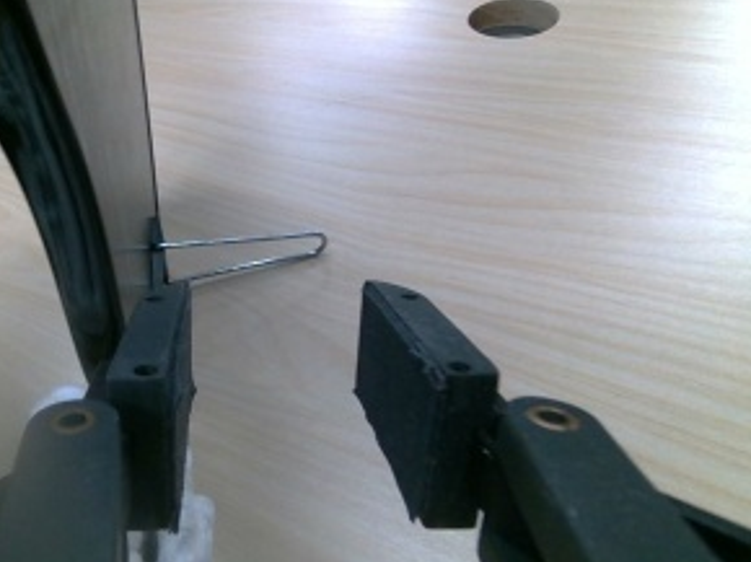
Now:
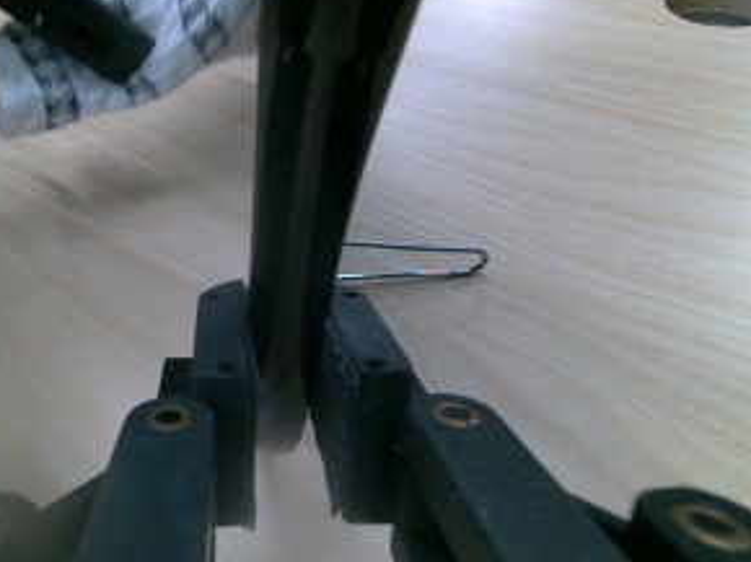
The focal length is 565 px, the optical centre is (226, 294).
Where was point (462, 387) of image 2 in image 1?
[318, 367]
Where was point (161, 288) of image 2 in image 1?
[52, 319]
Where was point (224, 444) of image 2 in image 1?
on the gripper
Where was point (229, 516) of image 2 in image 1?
on the gripper
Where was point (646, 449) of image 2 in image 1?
hidden
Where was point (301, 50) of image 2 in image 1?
moved
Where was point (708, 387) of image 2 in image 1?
[506, 333]
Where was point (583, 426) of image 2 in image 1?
hidden
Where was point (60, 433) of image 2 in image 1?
out of view
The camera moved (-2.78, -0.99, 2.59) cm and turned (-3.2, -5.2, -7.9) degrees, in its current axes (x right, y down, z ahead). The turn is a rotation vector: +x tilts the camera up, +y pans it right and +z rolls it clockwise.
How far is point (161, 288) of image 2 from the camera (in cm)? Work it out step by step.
In image 1: (52, 319)
Lens distortion: small
Corrected for the turn = (52, 319) rotated by (3.2, 5.2, 7.9) degrees = (107, 267)
Disparity in x = 107 - 161 = -54 px
Pixels from centre = 107 - 226 = -119 px
Depth = (focal length * move right - pixels from centre * move ahead) / disparity = (565 * (-2.78) - (-119) * 2.59) / (-54) = (-1570.7 - (-308.21)) / (-54) = -1262.49 / (-54) = 23.4 cm
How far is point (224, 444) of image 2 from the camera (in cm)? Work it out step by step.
In image 1: it moves with the camera, so can't triangulate
Depth by eye: about 7.8 cm
